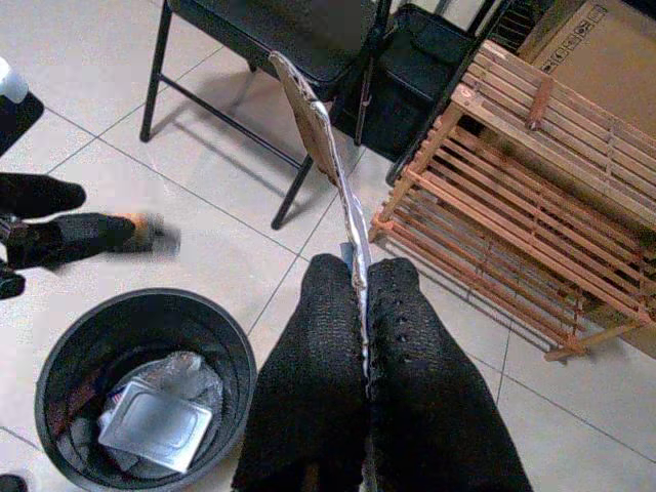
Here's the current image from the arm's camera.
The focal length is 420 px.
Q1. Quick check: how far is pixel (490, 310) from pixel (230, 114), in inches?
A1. Looks like 32.8 inches.

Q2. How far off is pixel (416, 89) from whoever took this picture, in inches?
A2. It's about 40.1 inches away.

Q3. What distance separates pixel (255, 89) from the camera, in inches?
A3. Depth: 46.0 inches.

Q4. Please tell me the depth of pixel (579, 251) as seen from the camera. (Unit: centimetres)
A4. Roughly 83.2 centimetres.

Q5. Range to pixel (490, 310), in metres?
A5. Its depth is about 1.010 metres.

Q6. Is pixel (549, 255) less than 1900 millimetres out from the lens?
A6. yes

